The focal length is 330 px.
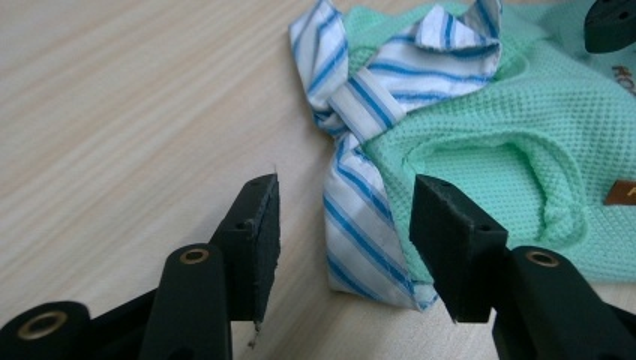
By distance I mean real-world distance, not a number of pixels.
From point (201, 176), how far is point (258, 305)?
77mm

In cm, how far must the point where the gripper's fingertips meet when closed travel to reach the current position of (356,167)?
1.1

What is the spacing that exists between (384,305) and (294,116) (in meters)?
0.09

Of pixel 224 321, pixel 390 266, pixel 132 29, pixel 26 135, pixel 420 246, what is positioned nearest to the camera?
pixel 224 321

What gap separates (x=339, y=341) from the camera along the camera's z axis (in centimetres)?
11.5

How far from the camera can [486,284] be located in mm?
69

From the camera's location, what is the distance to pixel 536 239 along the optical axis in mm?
129

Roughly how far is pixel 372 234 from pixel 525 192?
0.249ft

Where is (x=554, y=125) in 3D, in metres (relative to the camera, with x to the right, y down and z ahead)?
(0.098, -0.022, 0.132)

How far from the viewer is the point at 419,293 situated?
0.12 metres

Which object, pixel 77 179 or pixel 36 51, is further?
pixel 36 51

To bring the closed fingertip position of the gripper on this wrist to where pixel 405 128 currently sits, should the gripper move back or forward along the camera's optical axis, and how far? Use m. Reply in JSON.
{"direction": "forward", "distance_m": 0.020}

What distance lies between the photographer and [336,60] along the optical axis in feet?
0.47

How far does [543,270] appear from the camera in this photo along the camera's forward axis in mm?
60

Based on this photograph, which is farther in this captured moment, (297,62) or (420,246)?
(297,62)

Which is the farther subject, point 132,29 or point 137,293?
point 132,29

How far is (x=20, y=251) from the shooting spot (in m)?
0.12

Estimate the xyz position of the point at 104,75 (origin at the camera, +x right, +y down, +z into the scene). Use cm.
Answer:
(-10.0, -4.9, 15.1)

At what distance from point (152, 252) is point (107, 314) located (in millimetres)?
64

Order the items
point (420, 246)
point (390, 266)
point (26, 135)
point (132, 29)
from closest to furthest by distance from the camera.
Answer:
point (420, 246), point (390, 266), point (26, 135), point (132, 29)

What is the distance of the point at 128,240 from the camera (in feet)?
0.40

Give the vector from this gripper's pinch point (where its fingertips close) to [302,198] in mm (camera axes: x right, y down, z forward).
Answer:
(-17, 1, 22)

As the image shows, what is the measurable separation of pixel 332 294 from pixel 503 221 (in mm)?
73

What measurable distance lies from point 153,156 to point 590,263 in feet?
0.60

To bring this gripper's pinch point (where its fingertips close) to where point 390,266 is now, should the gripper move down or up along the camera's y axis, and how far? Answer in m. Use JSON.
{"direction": "down", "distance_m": 0.024}

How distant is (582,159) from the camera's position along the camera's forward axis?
0.13 meters

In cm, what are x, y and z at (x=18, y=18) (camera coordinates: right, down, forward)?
(-14.8, -8.0, 16.1)
